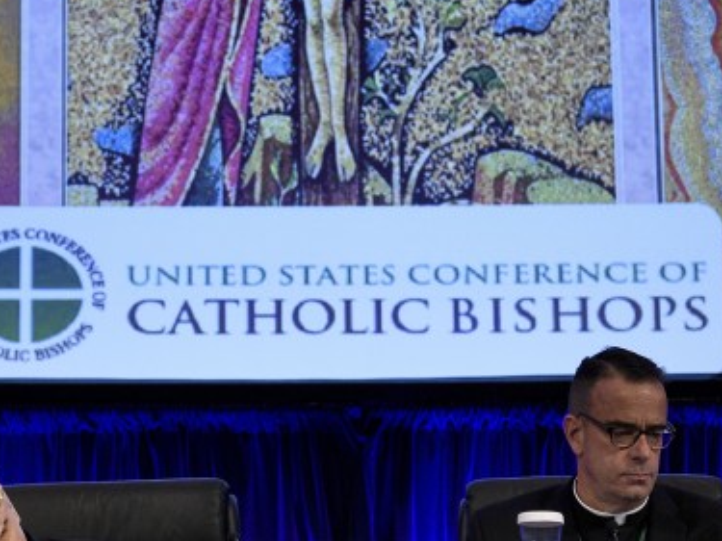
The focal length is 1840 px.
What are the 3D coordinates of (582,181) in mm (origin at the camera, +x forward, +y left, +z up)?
(5368, -639, 254)

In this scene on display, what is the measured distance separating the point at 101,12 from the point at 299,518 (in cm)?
160

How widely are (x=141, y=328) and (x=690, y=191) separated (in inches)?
64.2

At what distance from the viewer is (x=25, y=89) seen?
538 cm

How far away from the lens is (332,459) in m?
5.49

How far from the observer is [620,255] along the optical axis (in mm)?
5290

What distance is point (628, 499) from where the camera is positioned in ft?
11.4

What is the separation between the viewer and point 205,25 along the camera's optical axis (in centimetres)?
543

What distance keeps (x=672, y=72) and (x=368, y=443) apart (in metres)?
1.41

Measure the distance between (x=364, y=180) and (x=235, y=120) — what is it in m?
0.42

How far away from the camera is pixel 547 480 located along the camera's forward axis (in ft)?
12.7

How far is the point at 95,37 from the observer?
5.42 meters

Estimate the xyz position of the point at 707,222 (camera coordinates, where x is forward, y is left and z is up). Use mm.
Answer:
(5342, -994, 137)

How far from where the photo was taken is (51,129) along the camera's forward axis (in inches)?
211

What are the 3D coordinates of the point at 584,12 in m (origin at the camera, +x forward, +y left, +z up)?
(5.46, -0.65, 0.75)

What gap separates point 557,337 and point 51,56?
5.53 ft

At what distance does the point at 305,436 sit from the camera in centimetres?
549

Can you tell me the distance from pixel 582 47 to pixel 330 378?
4.02ft
